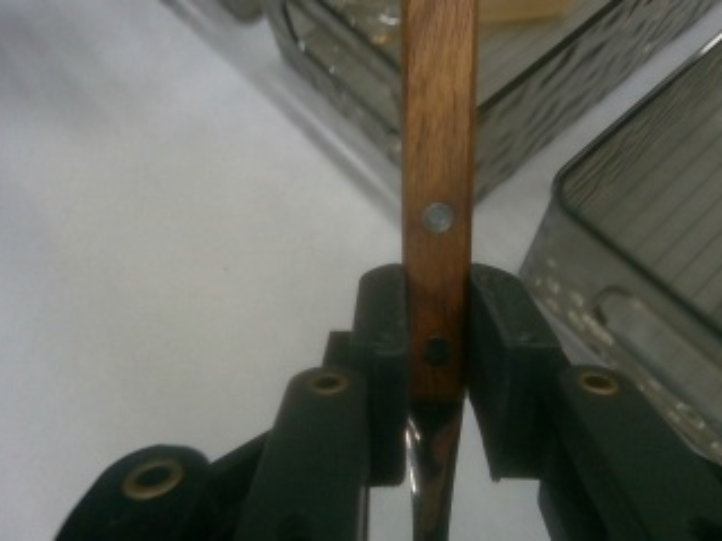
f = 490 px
[INFO] sensor-to-handle at (438,136) distance: 8 centimetres
[INFO] range the spot at pixel (691,204) to the handle at (438,136): 20 centimetres
[INFO] closer to viewer the spot at pixel (567,427) vs the spot at pixel (653,161): the spot at pixel (567,427)
[INFO] depth separation the spot at pixel (508,334) to the spot at pixel (565,158): 17 centimetres
[INFO] the spot at pixel (691,204) z-depth: 22 centimetres
